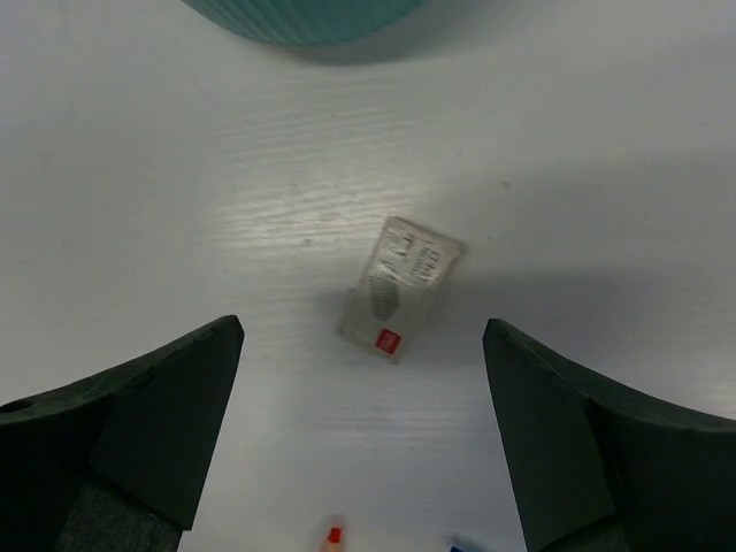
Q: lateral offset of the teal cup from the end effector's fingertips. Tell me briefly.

0.025 metres left or so.

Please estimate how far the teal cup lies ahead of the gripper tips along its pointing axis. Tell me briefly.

Close to 0.071 metres.

